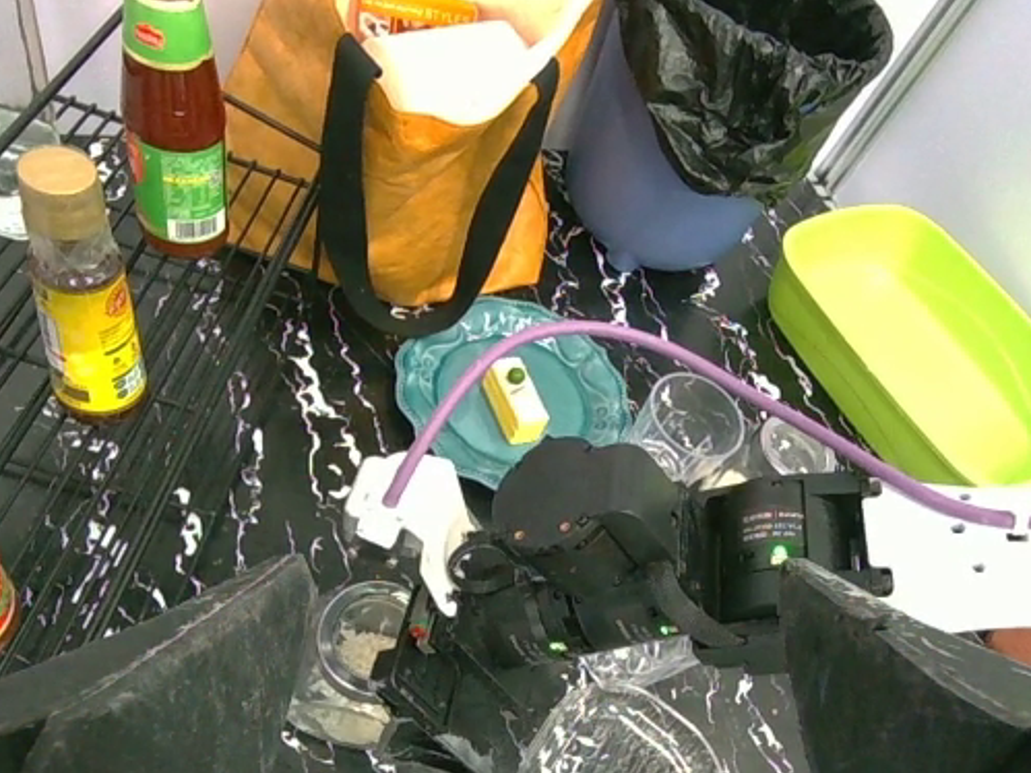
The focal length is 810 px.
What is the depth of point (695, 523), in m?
0.374
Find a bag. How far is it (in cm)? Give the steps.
Location: (746, 54)
Edges: (637, 84), (866, 84)
Size in the image = 866 − 637 = 229 px
Physical size ≈ 18.5 cm
Distance = focal length × physical size / size in the image = 810 × 18.5 / 229 = 65.4 cm
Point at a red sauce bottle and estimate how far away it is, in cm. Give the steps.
Location: (172, 106)
Edges: (125, 111), (224, 109)
Size in the image = √((224 − 125)² + (111 − 109)²) = 99 px
Physical size ≈ 5.0 cm
Distance = focal length × physical size / size in the image = 810 × 5.0 / 99 = 40.9 cm
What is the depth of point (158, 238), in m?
0.485
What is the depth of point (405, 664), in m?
0.385
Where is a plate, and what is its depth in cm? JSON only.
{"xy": [581, 387], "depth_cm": 72.9}
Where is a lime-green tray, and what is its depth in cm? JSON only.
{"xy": [934, 364], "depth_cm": 93.3}
